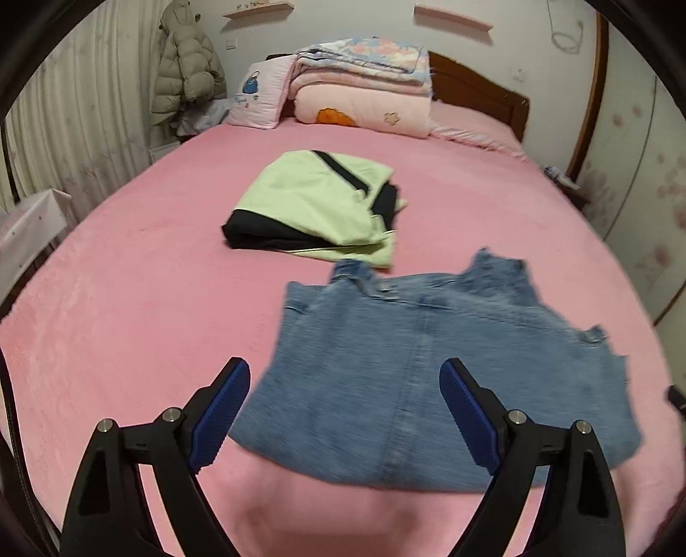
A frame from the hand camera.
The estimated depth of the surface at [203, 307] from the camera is 0.307 m.
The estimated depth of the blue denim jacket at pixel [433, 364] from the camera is 0.254 m.
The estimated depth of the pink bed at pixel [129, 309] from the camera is 0.289 m.
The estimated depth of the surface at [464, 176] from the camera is 0.736 m.
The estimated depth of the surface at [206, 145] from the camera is 0.798 m.
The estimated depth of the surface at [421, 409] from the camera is 0.220 m.
